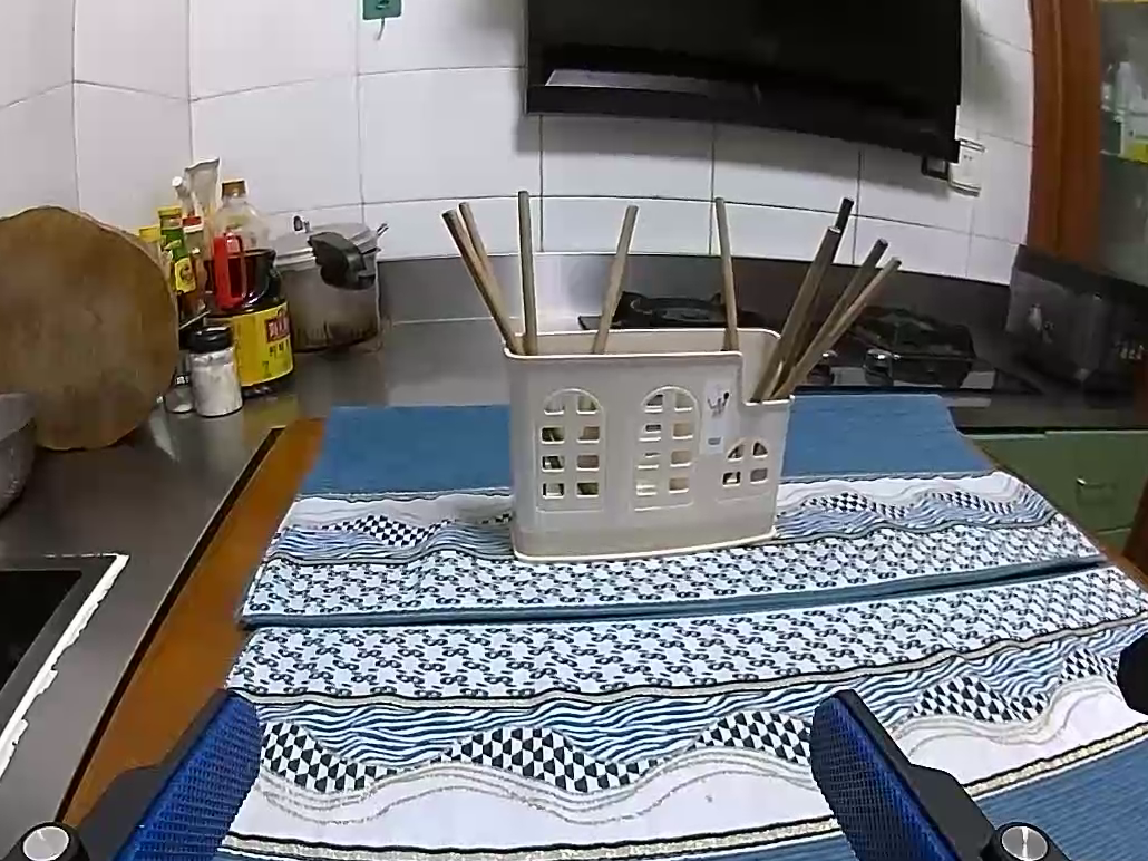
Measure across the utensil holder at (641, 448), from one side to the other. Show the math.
Physical span ≈ 15.5 cm
Edge pixels: (646, 330), (655, 553)
Span in pixels = √((655 − 646)² + (553 − 330)²) = 223 px
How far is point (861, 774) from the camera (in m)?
0.091
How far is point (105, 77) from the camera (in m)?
0.696
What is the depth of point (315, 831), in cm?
27.4
